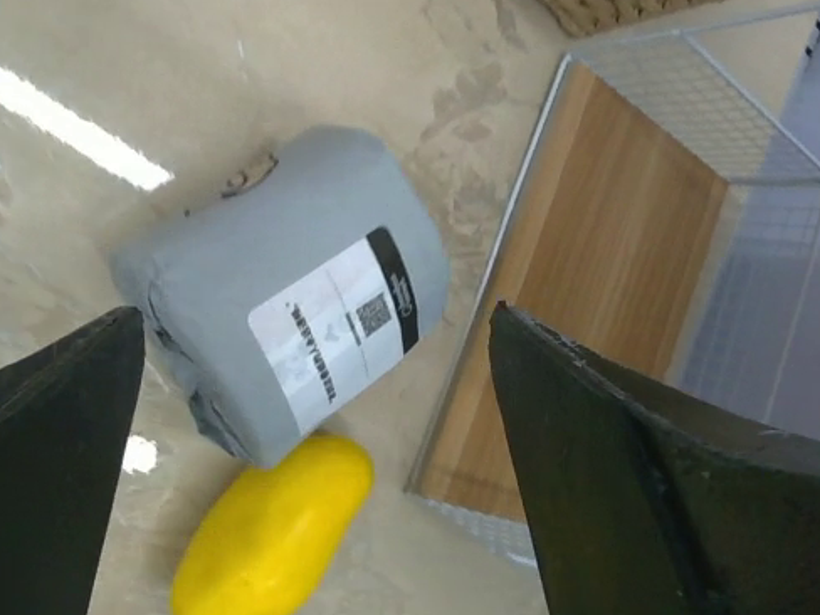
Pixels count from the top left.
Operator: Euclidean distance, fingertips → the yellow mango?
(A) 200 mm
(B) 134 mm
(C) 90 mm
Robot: (A) 200 mm
